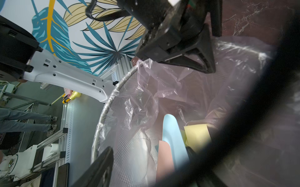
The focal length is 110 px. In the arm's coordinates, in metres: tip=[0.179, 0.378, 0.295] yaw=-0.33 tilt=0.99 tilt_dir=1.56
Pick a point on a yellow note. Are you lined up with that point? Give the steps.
Yellow note: pixel (198, 136)
Going straight down, the gripper lands at: (187, 148)
Error right in the picture ~ 0.038 m
Error up in the picture ~ 0.027 m
Picture right, in the arm's axes = (cos(yaw), sin(yaw)) = (cos(-0.33), sin(-0.33)) = (0.946, -0.324)
Picture up, in the arm's axes = (-sin(yaw), cos(yaw)) = (0.324, 0.946)
Move = error right * picture right + error up * picture up = 0.038 * (0.946, -0.324) + 0.027 * (0.324, 0.946) = (0.045, 0.013) m
Goal = tip + move = (0.179, 0.378) + (0.045, 0.013) = (0.224, 0.391) m
Length of the move = sqrt(0.045**2 + 0.013**2) = 0.047 m
Lined up (within 0.02 m)? 0.047 >= 0.02, so no
